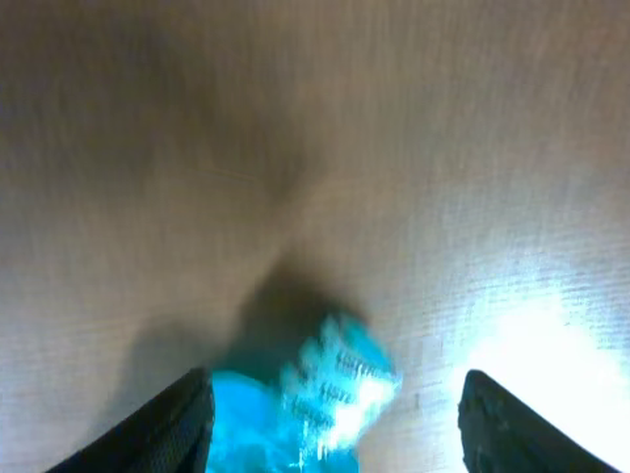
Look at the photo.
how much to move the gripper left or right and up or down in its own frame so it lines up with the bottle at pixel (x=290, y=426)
1.4cm left, 4.3cm down
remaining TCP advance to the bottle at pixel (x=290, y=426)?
2.8cm
